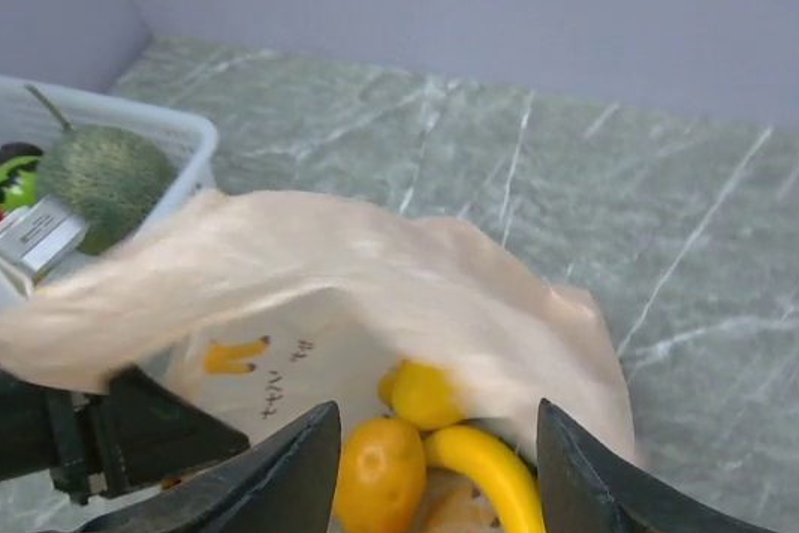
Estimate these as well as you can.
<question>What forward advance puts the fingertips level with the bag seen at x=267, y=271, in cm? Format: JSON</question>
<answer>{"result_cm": 9.7}</answer>
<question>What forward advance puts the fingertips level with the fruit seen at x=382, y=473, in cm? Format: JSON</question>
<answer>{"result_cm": 9.5}</answer>
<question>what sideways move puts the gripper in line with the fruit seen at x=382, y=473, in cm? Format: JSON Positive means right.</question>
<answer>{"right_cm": -4.2}</answer>
